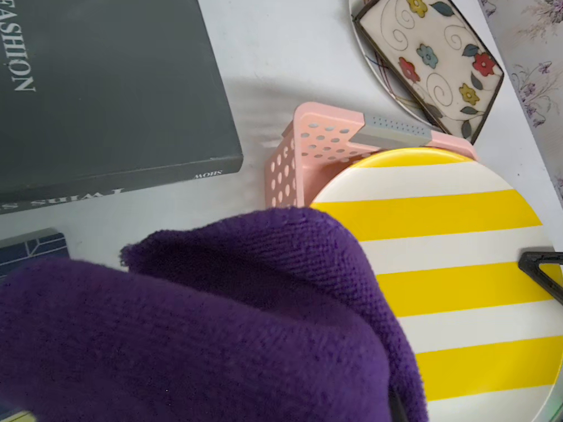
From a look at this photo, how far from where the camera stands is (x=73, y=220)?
11.33 inches

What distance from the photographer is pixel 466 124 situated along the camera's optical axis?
0.470 meters

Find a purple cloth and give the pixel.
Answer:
(193, 369)

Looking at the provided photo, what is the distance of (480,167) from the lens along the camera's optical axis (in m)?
0.328

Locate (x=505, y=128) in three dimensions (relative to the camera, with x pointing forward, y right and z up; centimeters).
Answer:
(54.3, 36.6, 12.5)

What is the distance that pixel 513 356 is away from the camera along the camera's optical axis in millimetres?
302

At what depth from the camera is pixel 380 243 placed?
1.069ft

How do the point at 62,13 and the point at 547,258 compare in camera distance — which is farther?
the point at 547,258

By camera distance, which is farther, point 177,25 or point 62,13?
point 177,25

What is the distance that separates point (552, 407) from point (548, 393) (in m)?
0.200

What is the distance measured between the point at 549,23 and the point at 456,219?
0.542m

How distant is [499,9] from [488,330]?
653 millimetres

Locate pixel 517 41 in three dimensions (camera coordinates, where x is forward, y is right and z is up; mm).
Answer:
(649, 467, 317)

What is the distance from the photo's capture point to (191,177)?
0.304 metres

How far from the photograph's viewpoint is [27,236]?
0.277 metres

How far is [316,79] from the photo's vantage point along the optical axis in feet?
1.326

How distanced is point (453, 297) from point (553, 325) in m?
0.097

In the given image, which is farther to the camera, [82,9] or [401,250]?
[401,250]
